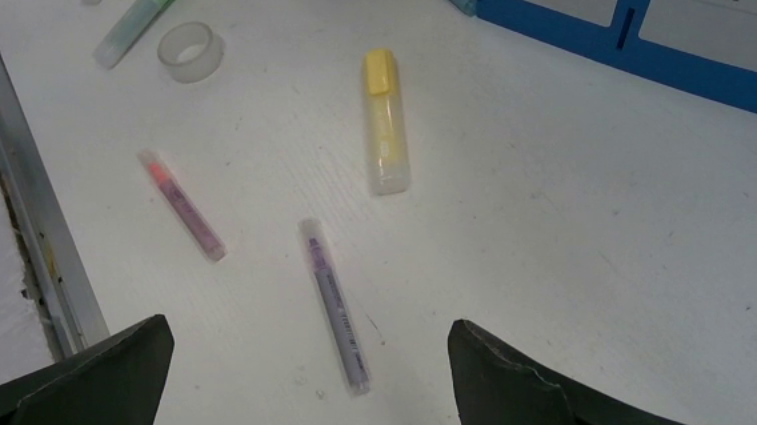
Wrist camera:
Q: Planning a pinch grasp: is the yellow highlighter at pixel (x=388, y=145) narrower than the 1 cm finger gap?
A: No.
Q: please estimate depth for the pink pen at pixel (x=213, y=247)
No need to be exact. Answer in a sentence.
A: The distance from the camera to the pink pen at pixel (x=213, y=247) comes out to 36 cm.
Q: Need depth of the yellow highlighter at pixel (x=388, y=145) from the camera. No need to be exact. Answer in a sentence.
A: From the viewpoint of this photo, the yellow highlighter at pixel (x=388, y=145) is 35 cm away.
